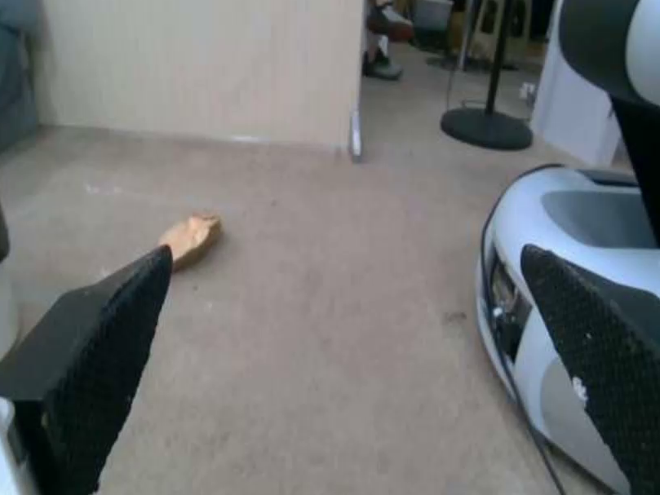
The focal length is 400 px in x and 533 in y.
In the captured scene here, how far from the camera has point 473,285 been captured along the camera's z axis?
925 millimetres

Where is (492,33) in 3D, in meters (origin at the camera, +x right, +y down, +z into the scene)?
(1.405, -1.400, 3.523)

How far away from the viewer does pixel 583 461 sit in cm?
54.5

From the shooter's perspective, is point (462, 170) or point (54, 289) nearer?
point (54, 289)

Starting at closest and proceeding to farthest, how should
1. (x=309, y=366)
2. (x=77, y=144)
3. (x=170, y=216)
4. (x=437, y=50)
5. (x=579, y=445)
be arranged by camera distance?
(x=579, y=445), (x=309, y=366), (x=170, y=216), (x=77, y=144), (x=437, y=50)

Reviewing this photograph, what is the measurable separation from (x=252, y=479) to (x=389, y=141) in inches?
52.61

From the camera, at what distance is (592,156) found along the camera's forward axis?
5.306 ft

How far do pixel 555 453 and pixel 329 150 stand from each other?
1124mm

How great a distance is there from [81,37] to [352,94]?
1.035 meters

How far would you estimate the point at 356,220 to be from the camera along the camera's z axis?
1.114 meters

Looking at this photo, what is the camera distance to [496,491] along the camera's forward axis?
54.7 centimetres

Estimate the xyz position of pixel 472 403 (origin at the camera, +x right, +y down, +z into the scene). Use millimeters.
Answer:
(233, 192, 660)

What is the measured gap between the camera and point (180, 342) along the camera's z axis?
2.293ft

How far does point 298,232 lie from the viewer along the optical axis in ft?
3.401

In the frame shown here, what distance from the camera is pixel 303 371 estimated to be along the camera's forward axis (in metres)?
0.676

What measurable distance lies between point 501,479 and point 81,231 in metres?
0.985

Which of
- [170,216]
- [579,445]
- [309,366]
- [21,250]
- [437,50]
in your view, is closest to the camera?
[579,445]

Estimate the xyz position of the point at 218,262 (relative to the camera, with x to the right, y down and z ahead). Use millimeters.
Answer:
(-258, 25, 901)

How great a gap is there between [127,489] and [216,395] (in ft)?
0.532

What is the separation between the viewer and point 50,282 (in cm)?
79.8

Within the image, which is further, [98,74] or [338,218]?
[98,74]

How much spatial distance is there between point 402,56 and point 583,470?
10.858ft

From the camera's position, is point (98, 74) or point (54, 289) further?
point (98, 74)
